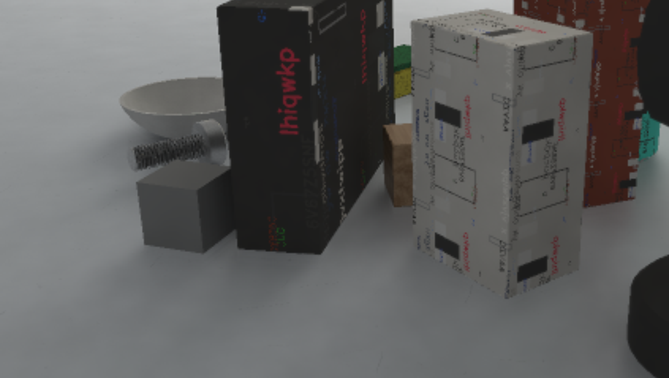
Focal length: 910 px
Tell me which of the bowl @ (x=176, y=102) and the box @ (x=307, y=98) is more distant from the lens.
the bowl
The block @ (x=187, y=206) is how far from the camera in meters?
0.605 m
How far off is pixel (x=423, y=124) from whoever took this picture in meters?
0.565 m
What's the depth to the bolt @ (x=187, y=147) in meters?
0.747 m
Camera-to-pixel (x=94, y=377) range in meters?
0.485 m
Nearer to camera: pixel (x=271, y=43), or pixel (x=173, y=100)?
pixel (x=271, y=43)
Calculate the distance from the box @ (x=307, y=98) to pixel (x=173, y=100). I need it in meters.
0.358 m
